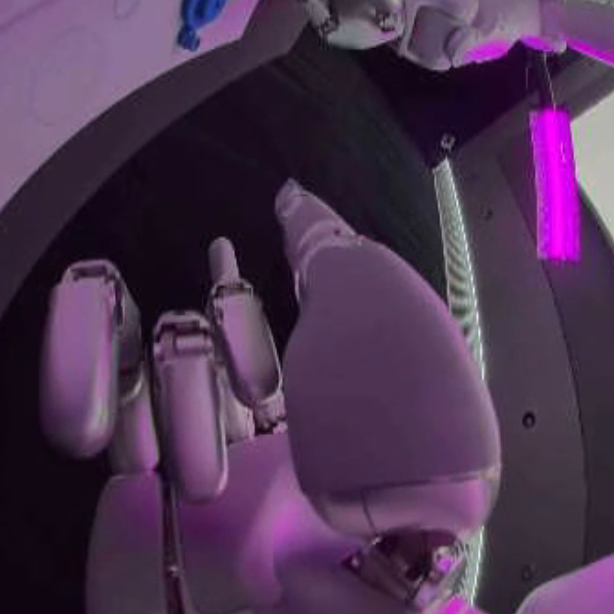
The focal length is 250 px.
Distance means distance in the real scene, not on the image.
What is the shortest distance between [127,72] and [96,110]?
1.61 inches

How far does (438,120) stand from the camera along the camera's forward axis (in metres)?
2.27

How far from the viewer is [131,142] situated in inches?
9.49

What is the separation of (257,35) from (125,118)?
30.4cm

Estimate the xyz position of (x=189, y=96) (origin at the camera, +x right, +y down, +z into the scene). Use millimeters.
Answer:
(-183, -264, 306)

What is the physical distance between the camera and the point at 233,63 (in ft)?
1.17

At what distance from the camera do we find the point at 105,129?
0.587ft

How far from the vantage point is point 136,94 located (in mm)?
191

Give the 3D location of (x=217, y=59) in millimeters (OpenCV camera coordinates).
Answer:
(-138, -309, 295)

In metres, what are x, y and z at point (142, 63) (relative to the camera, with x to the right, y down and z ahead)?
(-0.157, -0.185, 0.158)

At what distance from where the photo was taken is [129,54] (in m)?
0.14

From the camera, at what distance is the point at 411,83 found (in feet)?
7.01

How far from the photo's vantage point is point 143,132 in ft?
0.84

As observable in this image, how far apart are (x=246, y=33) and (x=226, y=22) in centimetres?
9.9

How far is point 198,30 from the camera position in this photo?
0.20 m
